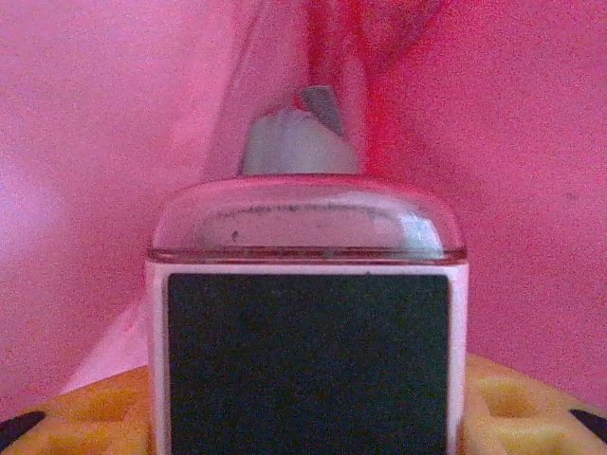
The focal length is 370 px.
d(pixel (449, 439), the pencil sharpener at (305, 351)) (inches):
1.1
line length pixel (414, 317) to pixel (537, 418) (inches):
1.1
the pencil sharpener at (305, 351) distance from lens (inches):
2.3
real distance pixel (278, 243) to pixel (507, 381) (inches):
2.1
